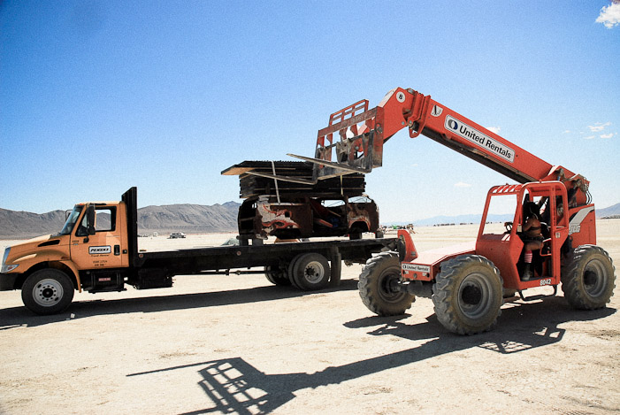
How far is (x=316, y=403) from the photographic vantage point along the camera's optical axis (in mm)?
4895

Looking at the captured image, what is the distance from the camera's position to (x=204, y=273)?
486 inches

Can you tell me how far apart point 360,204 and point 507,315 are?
20.3 feet

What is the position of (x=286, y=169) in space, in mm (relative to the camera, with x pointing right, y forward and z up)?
(-636, 13062, 1012)

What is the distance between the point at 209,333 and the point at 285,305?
2887 millimetres

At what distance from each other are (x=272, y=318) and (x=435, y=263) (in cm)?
348

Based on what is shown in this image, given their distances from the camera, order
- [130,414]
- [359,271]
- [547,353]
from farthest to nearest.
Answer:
[359,271]
[547,353]
[130,414]

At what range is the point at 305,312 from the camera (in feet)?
32.9

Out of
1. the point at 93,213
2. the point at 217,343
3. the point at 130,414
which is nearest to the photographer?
the point at 130,414

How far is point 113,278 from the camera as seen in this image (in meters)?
11.1

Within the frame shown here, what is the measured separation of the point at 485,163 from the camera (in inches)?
416

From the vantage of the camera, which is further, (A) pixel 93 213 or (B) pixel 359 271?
(B) pixel 359 271

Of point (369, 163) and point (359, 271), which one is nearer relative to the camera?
point (369, 163)

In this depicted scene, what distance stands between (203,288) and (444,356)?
32.4 feet

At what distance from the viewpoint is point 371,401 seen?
493 centimetres

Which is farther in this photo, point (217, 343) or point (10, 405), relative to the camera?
point (217, 343)

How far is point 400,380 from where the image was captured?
5508 mm

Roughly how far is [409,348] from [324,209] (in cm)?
794

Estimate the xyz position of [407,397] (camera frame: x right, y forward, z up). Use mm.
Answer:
(992, 5004, -1939)

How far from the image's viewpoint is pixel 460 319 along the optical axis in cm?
728

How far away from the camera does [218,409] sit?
486 centimetres

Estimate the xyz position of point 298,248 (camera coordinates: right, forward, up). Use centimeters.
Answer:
(-31, 1306, -108)

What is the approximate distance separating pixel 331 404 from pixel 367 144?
19.9 ft
